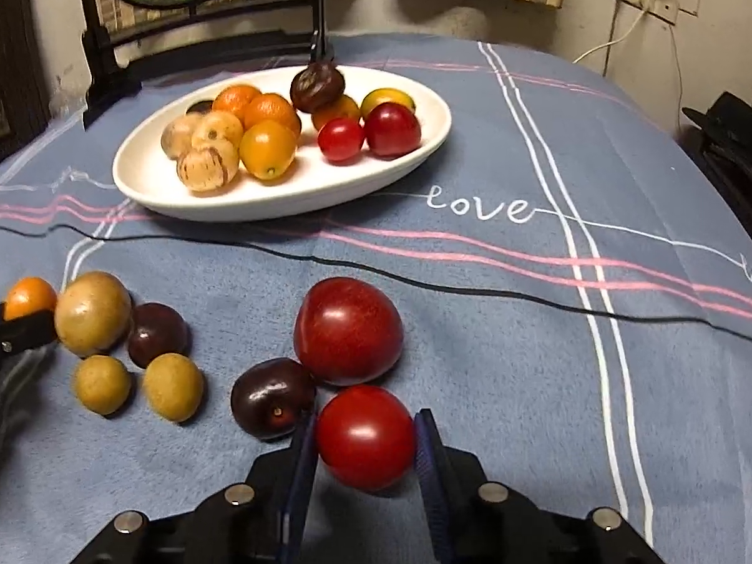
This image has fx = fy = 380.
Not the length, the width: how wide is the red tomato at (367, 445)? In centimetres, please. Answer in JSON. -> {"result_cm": 2.9}
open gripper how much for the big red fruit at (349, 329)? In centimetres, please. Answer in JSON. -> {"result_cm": 3.9}
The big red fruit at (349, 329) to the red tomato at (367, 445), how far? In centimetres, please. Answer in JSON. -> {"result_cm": 4.0}
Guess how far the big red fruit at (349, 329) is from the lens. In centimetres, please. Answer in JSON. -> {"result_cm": 12.9}
